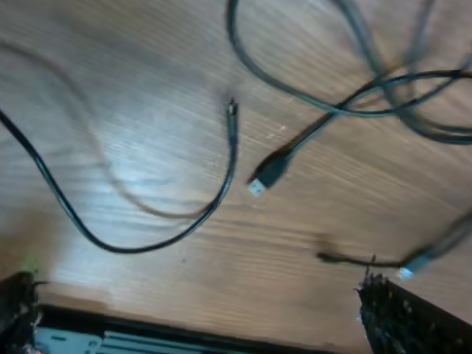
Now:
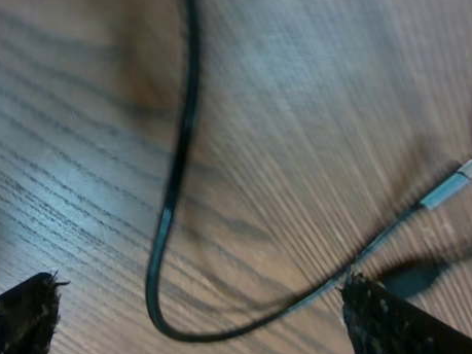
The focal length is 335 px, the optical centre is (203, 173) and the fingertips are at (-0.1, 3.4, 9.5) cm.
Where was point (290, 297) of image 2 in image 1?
[208, 205]
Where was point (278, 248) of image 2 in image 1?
[179, 184]
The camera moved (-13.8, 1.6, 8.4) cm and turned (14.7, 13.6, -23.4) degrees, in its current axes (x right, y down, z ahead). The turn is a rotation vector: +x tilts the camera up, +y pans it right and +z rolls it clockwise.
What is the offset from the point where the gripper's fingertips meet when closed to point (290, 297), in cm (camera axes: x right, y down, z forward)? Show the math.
Same point in image 1: (208, 205)
Lens distortion: small
With the camera's turn undone = (208, 205) rotated by (-14.7, -13.6, 23.4) degrees = (94, 278)
Parallax in x = 94 - 290 = -196 px
Pixels from centre = 94 - 203 = -109 px
Depth = (focal length · move right - pixels from centre · move ahead) / parallax = (335 · (-13.8) - (-109) · 8.4) / (-196) = (-4623 - (-915.6)) / (-196) = -3707.4 / (-196) = 18.9 cm
Right of the camera = (x - centre x) · depth / focal length = (290 - 203) · 18.9 / 335 = 4.9 cm
Down from the camera = (y - centre y) · depth / focal length = (297 - 173) · 18.9 / 335 = 7.0 cm
From the fingertips = (right, down, depth) - fingertips = (4.9, 7.0, 18.9) - (-0.1, 3.4, 9.5) = (5.0, 3.6, 9.4) cm
Between the fingers? no
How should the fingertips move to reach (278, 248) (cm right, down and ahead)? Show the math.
Same point in image 1: (179, 184)
Lens distortion: small
With the camera's turn undone = (179, 184) rotated by (-14.7, -13.6, 23.4) degrees = (74, 245)
Parallax in x = 74 - 278 = -204 px
Pixels from centre = 74 - 203 = -129 px
Depth = (focal length · move right - pixels from centre · move ahead) / parallax = (335 · (-13.8) - (-129) · 8.4) / (-204) = (-4623 - (-1083.6)) / (-204) = -3539.4 / (-204) = 17.4 cm
Right of the camera = (x - centre x) · depth / focal length = (278 - 203) · 17.4 / 335 = 3.9 cm
Down from the camera = (y - centre y) · depth / focal length = (248 - 173) · 17.4 / 335 = 3.9 cm
From the fingertips = (right, down, depth) - fingertips = (3.9, 3.9, 17.4) - (-0.1, 3.4, 9.5) = (4.0, 0.5, 7.9) cm
Between the fingers? no
